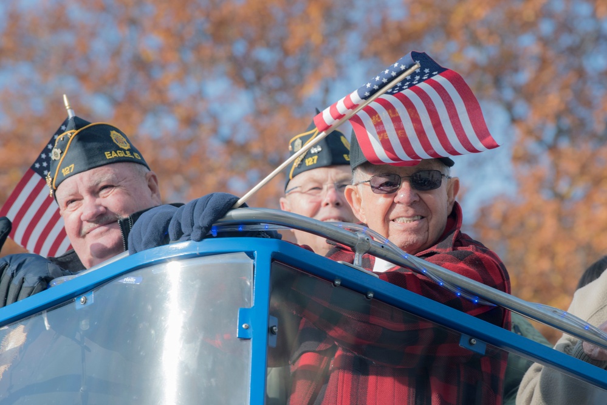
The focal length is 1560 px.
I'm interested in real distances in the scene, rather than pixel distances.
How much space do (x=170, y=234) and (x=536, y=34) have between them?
1861cm

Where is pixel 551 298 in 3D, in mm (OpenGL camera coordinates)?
(3019, -1169, -19000)

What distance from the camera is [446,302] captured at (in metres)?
4.69

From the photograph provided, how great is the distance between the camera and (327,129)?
195 inches

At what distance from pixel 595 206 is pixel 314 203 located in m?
10.2

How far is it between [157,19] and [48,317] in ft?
69.0

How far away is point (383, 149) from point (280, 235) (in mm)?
716

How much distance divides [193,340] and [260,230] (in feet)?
1.76

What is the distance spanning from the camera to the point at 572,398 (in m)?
4.75

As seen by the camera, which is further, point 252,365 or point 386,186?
point 386,186

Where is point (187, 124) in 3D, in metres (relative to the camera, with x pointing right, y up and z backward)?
(-1.80, 1.21, -24.22)

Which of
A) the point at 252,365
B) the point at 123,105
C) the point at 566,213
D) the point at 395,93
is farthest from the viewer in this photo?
the point at 123,105

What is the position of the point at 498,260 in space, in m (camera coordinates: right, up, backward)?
(0.66, -0.20, -5.29)

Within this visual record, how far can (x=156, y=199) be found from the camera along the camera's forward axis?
7953 mm

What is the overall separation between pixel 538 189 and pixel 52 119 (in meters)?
8.27

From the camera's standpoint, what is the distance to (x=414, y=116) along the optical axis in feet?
19.1

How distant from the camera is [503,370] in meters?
4.57

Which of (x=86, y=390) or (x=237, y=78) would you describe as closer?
(x=86, y=390)

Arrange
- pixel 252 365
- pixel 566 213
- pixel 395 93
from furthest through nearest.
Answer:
pixel 566 213, pixel 395 93, pixel 252 365

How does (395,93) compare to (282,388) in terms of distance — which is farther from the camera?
(395,93)

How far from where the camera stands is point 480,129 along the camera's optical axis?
19.0 ft

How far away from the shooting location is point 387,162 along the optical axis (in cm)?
572

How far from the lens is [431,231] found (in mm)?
5883
